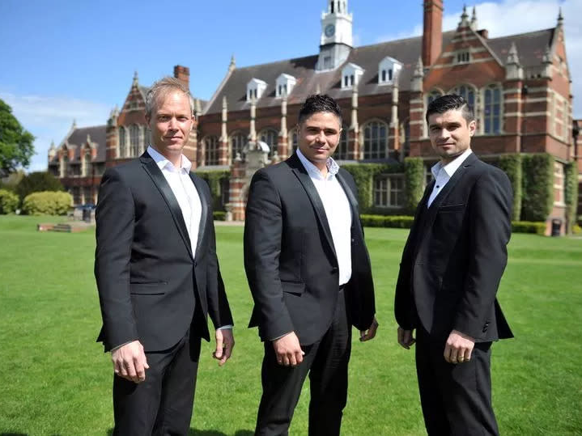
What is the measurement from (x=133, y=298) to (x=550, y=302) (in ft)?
27.3

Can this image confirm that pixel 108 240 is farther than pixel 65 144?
No

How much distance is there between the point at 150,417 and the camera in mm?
2855

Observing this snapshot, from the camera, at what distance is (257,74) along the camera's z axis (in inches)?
1771

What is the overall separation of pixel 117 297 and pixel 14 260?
520 inches

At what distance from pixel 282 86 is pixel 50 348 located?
123ft

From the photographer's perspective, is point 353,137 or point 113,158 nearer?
point 353,137

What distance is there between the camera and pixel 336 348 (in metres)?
3.46

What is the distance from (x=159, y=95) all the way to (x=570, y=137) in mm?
35710

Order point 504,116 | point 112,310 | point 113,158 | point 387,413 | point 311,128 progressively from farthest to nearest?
point 113,158
point 504,116
point 387,413
point 311,128
point 112,310

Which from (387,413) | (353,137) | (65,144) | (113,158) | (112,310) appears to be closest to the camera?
(112,310)

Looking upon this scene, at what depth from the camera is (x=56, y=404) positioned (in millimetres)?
4613

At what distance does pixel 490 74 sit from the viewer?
2934 centimetres

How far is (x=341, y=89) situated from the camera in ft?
125

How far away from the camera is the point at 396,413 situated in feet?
14.7

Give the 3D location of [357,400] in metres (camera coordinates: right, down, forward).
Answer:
(0.64, 1.77, 4.78)

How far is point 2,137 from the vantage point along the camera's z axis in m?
55.3

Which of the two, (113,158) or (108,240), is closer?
(108,240)

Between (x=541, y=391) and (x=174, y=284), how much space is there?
4007mm

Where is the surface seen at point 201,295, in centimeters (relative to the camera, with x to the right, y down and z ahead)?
(-56, 49, 312)

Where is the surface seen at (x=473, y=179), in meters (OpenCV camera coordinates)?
(1.14, -0.24, 3.08)

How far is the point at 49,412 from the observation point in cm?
444

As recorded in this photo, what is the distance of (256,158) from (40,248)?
21521 millimetres
